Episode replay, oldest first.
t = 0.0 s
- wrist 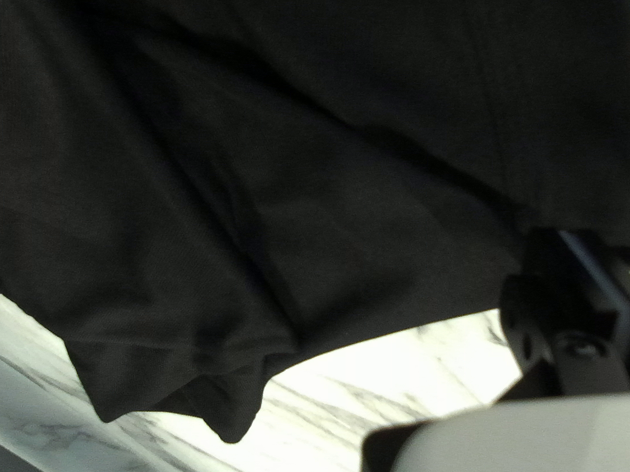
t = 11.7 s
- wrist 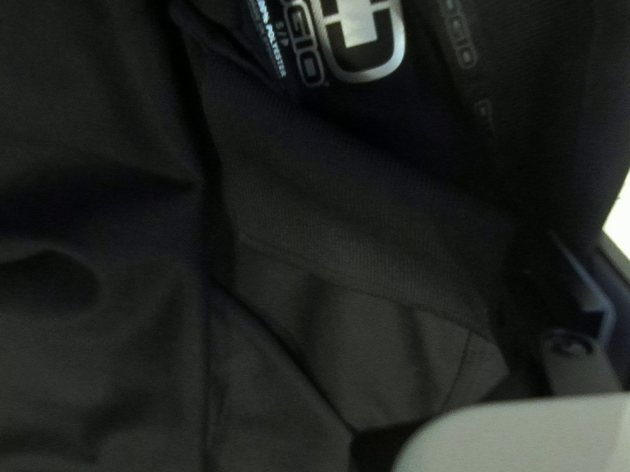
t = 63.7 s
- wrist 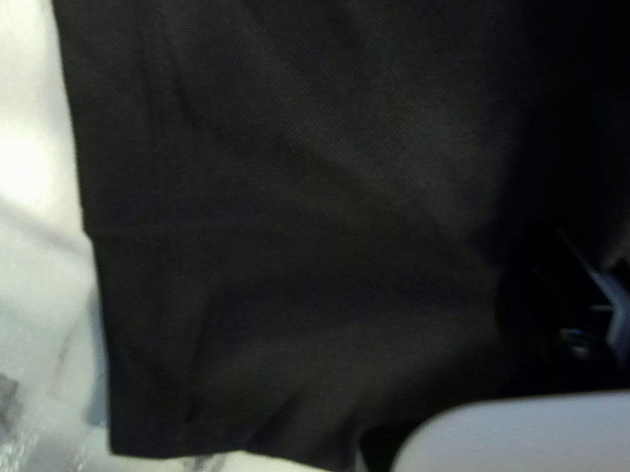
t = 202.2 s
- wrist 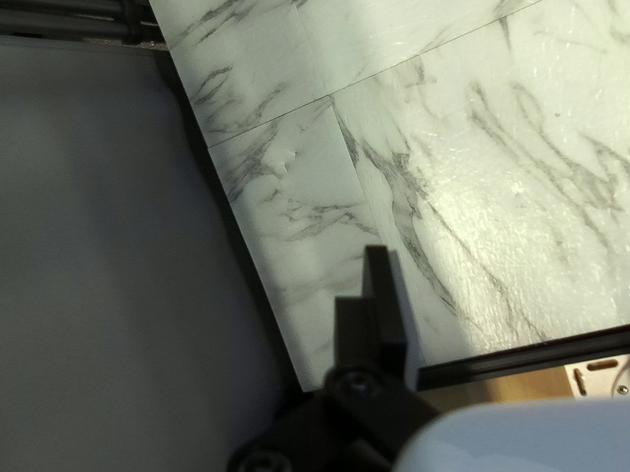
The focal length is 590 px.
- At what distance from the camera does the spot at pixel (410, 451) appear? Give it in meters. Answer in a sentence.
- Judging by eye, the spot at pixel (410, 451) is 0.075 m from the camera.
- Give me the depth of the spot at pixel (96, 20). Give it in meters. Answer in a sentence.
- The spot at pixel (96, 20) is at a depth of 0.615 m.
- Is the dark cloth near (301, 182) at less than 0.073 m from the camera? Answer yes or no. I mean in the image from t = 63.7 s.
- no
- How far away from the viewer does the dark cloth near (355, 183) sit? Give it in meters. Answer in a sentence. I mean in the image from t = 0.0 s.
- The camera sees the dark cloth near (355, 183) at a depth of 0.174 m.
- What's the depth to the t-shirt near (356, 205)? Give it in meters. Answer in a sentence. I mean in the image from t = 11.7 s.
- The estimated depth of the t-shirt near (356, 205) from the camera is 0.167 m.
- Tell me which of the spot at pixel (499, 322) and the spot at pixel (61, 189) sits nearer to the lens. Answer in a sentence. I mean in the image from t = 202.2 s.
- Measured from the camera, the closer of the spot at pixel (499, 322) and the spot at pixel (61, 189) is the spot at pixel (61, 189).
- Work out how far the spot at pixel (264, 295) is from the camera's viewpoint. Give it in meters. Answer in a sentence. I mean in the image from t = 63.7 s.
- The distance between the lens and the spot at pixel (264, 295) is 0.177 m.
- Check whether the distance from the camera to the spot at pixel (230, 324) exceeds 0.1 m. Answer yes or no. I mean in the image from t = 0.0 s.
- yes
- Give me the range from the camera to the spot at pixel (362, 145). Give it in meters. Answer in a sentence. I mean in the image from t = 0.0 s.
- In camera coordinates, the spot at pixel (362, 145) has a depth of 0.166 m.
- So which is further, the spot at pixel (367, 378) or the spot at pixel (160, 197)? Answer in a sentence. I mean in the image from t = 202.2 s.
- As for the spot at pixel (367, 378) and the spot at pixel (160, 197), the farther away is the spot at pixel (160, 197).
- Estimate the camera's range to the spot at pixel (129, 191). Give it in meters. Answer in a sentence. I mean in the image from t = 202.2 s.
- Measured from the camera, the spot at pixel (129, 191) is 0.584 m away.
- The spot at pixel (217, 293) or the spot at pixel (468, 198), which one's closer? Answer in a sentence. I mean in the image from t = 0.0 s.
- Measured from the camera, the closer of the spot at pixel (468, 198) and the spot at pixel (217, 293) is the spot at pixel (468, 198).
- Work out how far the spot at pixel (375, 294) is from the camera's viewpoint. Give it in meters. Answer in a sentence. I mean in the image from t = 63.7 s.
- From where the picture was taken, the spot at pixel (375, 294) is about 0.174 m away.
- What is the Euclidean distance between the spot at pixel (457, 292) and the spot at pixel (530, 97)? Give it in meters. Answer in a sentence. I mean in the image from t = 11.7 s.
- In the real scene, the spot at pixel (457, 292) and the spot at pixel (530, 97) are separated by 0.055 m, point to point.
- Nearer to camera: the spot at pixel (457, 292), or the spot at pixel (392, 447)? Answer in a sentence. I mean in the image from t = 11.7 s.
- Between the spot at pixel (457, 292) and the spot at pixel (392, 447), the one more in the foreground is the spot at pixel (392, 447).
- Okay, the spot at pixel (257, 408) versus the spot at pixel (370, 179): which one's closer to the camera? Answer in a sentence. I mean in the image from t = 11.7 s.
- Of the spot at pixel (370, 179) and the spot at pixel (257, 408), the one nearer the lens is the spot at pixel (370, 179).
